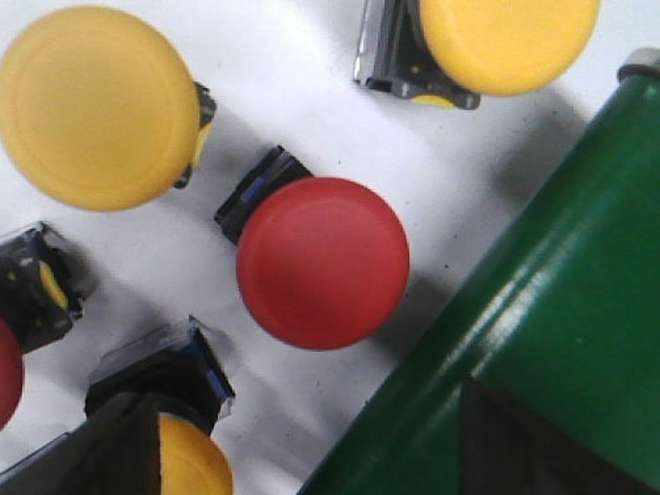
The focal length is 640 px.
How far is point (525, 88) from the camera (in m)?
0.14
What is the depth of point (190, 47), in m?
0.19
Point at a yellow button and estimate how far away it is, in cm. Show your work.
Position in the image: (95, 107)
Edge pixels: (22, 173), (176, 50)
Apparent size = √((176 - 22)² + (173 - 50)²) = 197 px
True size ≈ 3.8 cm
Depth = focal length × true size / apparent size = 640 × 3.8 / 197 = 12.3 cm
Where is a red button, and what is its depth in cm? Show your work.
Position in the image: (323, 263)
Edge pixels: (236, 263), (410, 263)
Apparent size = 410 - 236 = 174 px
True size ≈ 3.8 cm
Depth = focal length × true size / apparent size = 640 × 3.8 / 174 = 14.0 cm
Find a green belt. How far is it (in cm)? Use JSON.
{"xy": [556, 330], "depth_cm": 15.7}
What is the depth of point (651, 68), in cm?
15.0
